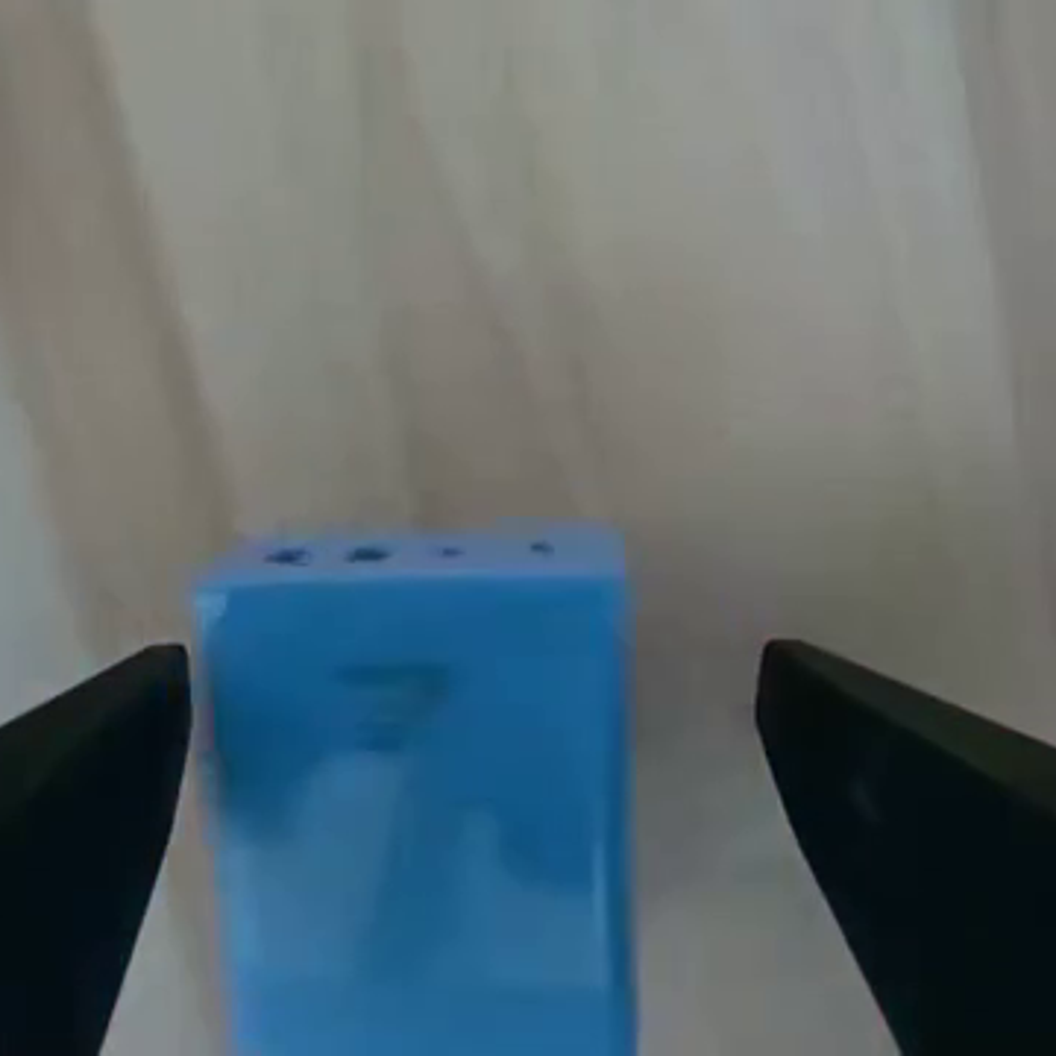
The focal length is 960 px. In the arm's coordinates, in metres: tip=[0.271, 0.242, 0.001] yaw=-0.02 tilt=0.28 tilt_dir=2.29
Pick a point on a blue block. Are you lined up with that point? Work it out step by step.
Blue block: pixel (409, 772)
Going straight down, the gripper lands at: (490, 684)
Offset right in the image ≈ -0.007 m
Offset up in the image ≈ -0.005 m
Image right, in the arm's axes = (cos(yaw), sin(yaw)) = (cos(-0.02), sin(-0.02)) = (1.000, -0.020)
Image up, in the arm's axes = (-sin(yaw), cos(yaw)) = (0.020, 1.000)
Move = offset right × image right + offset up × image up = -0.007 × (1.000, -0.020) + (-0.005) × (0.020, 1.000) = (-0.007, -0.005) m
New position = tip + move = (0.271, 0.242) + (-0.007, -0.005) = (0.264, 0.237) m
Distance to move = √((-0.007)² + (-0.005)²) = 0.009 m
Lined up (within 0.02 m)? 0.009 < 0.02, so yes
